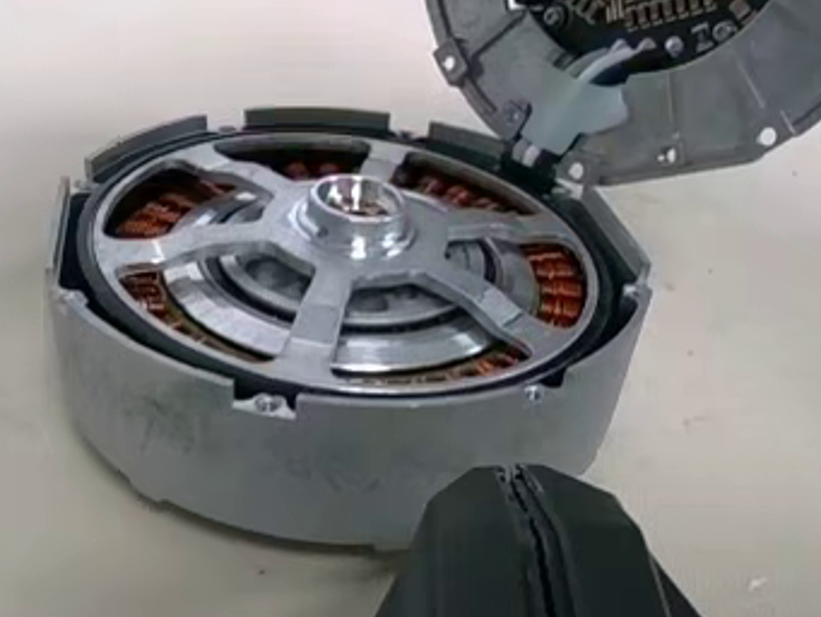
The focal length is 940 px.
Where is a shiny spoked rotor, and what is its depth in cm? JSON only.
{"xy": [345, 263], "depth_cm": 14.4}
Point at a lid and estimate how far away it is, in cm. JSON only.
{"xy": [656, 6], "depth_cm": 15.3}
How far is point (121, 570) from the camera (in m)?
0.131
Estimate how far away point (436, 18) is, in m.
0.171
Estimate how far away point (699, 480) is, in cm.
15.8
